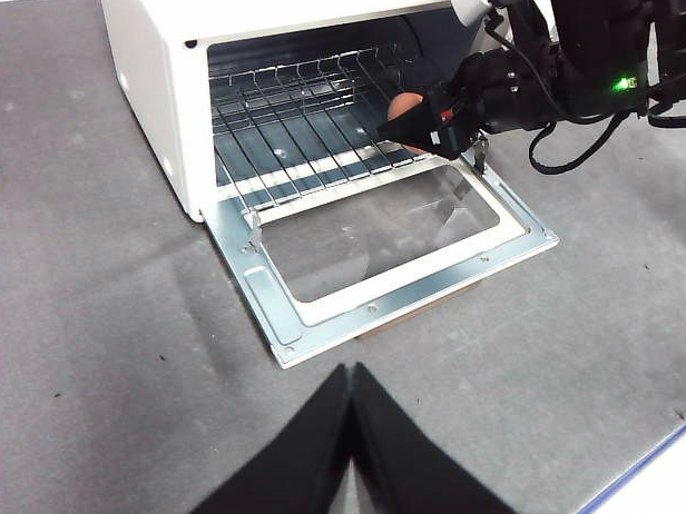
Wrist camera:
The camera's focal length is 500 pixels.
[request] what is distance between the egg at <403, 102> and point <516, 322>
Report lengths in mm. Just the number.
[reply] 227
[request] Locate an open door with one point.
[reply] <376, 237>
